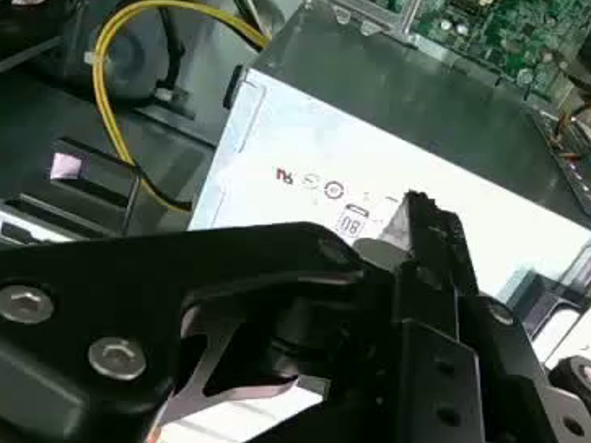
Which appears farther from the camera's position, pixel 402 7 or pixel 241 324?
pixel 402 7

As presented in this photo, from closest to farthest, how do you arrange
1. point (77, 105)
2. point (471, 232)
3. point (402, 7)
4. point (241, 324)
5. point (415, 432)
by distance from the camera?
point (415, 432) < point (241, 324) < point (471, 232) < point (402, 7) < point (77, 105)

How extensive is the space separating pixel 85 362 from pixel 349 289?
5.1 centimetres

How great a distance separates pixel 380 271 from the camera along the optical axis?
0.122 m

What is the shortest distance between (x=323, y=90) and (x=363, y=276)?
0.376ft

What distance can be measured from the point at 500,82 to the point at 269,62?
17.1 cm

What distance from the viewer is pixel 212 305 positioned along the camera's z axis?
9.6 cm

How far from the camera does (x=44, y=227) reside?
0.236m

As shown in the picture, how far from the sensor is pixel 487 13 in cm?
32.1

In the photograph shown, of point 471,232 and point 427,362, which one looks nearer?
point 427,362

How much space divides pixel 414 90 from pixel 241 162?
9.1 cm

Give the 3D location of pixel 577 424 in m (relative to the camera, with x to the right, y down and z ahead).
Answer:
(0.041, 0.029, 0.087)

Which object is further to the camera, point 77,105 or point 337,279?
point 77,105

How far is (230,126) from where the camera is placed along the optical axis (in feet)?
0.711

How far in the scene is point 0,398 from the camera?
0.244 feet

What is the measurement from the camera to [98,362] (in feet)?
0.245

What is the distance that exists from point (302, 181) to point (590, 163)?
0.137 metres

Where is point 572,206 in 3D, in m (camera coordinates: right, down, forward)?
(0.102, -0.006, 0.228)

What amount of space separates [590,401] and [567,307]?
0.125 meters

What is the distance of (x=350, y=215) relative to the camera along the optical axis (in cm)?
22.5

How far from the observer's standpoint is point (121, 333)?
0.080 metres

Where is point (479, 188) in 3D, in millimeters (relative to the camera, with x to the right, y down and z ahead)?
(62, -11, 214)

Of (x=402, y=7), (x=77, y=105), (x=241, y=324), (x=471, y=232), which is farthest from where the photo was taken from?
(x=77, y=105)
